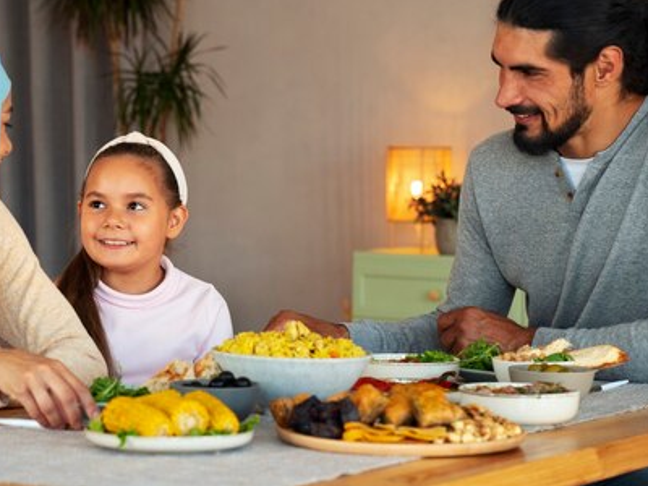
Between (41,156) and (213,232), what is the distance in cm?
75

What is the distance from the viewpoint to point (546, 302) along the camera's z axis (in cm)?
300

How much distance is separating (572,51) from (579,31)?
4 cm

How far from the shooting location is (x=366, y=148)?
5.99m

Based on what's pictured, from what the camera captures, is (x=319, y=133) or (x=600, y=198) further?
(x=319, y=133)

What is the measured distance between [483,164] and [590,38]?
32 centimetres

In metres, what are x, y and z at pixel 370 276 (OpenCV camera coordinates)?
(0.15, 0.11, 5.41)

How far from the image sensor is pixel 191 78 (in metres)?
6.22

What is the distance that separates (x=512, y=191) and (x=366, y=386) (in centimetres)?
127

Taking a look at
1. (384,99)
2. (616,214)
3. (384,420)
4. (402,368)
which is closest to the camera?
(384,420)

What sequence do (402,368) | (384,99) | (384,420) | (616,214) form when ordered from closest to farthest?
(384,420)
(402,368)
(616,214)
(384,99)

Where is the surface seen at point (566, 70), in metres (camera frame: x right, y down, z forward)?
(0.44, -0.31, 2.98)

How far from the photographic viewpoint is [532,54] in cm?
298

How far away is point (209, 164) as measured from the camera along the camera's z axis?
20.9ft

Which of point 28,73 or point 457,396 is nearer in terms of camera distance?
point 457,396

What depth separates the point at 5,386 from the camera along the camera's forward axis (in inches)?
77.7

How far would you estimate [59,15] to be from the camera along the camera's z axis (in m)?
6.37

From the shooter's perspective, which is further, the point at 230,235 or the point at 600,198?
the point at 230,235

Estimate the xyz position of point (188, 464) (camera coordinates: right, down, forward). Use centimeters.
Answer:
(-14, 22, 163)

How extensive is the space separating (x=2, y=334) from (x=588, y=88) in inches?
45.3

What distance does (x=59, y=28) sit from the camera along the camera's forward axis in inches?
252

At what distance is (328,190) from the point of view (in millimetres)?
6078

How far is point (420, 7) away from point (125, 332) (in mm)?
3221
